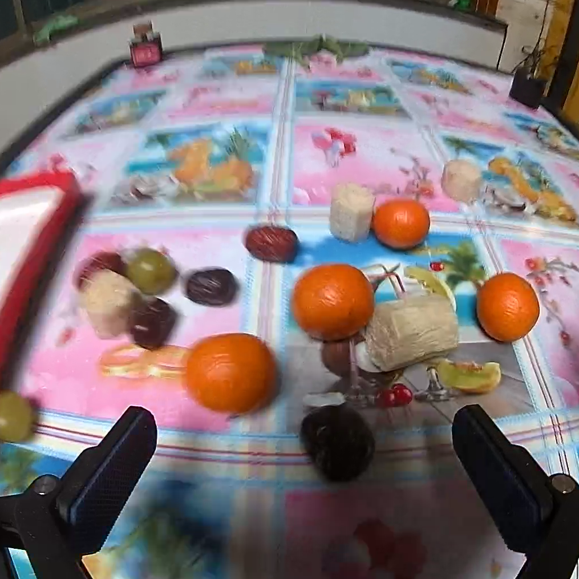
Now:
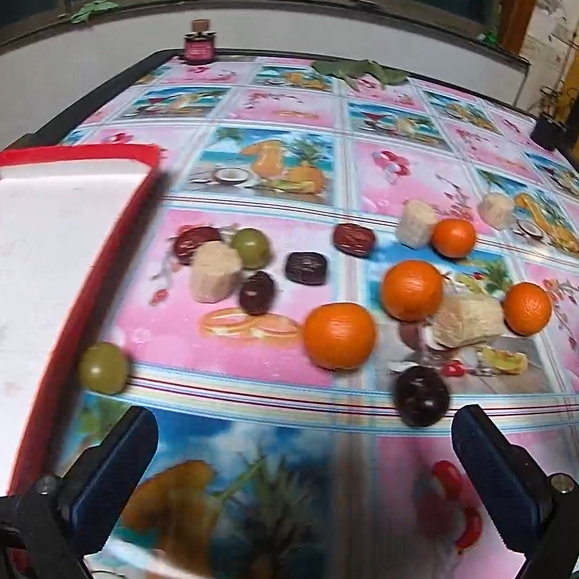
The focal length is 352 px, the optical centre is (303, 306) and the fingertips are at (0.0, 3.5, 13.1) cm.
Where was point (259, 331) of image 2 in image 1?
[155, 368]
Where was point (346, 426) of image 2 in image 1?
[245, 480]
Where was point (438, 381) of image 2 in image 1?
[356, 422]
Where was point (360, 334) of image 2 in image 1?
[245, 371]
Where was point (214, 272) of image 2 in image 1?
[98, 310]
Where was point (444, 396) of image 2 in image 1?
[363, 442]
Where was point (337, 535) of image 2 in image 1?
out of view
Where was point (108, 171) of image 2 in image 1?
[29, 203]
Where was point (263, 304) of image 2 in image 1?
[158, 336]
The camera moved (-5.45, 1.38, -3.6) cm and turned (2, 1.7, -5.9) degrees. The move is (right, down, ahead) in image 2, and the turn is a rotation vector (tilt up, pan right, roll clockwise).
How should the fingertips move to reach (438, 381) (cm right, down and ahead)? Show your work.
In image 1: (356, 422)
Lens distortion: too large to triangulate
Depth ≈ 15.6 cm
Right of the camera ≈ 6.4 cm
Down from the camera ≈ 3.5 cm
From the fingertips = (right, down, depth) - fingertips = (6.4, 3.5, 15.6) - (0.0, 3.5, 13.1) = (6.4, 0.0, 2.5) cm
Between the fingers? no
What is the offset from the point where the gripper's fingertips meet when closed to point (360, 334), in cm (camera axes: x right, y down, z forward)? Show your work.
In image 1: (245, 371)
Lens distortion: small
Without the rotation = (245, 371) rotated by (-2, -1.7, 5.9) degrees = (227, 377)
Disparity in x = 227 - 360 = -133 px
Pixels from centre = 227 - 303 = -76 px
Depth = (focal length · move right - pixels from centre · move ahead) / disparity = (352 · (-5.45) - (-76) · (-3.6)) / (-133) = (-1918.4 - 273.6) / (-133) = -2192 / (-133) = 16.5 cm
Right of the camera = (x - centre x) · depth / focal length = (360 - 303) · 16.5 / 352 = 2.7 cm
Down from the camera = (y - centre y) · depth / focal length = (334 - 306) · 16.5 / 352 = 1.3 cm
From the fingertips = (right, down, depth) - fingertips = (2.7, 1.3, 16.5) - (0.0, 3.5, 13.1) = (2.7, -2.2, 3.4) cm
Between the fingers? no
